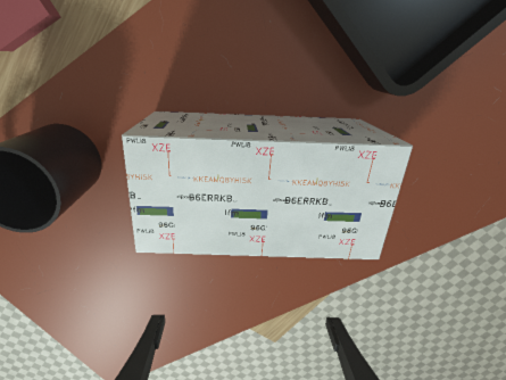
* **left-right and up-down from the gripper axis to the mug at column 24, row 184 (cm; count right and down as positive):** -20.6, -0.1
* **closest to fingertips between the box at column 262, row 184 and the block at column 16, row 15:** box
* **left or right from the fingertips to point column 505, row 14:** right
* **hand-cam up/down offset from the gripper axis to point column 505, row 14 (cm; positive means down):** -13.9
* **forward reach from fingertips to the mug at column 24, row 184 (cm):** 16.0
* **jaw alignment to point column 196, row 219 (cm; count right and down as positive):** -3.4, -0.2
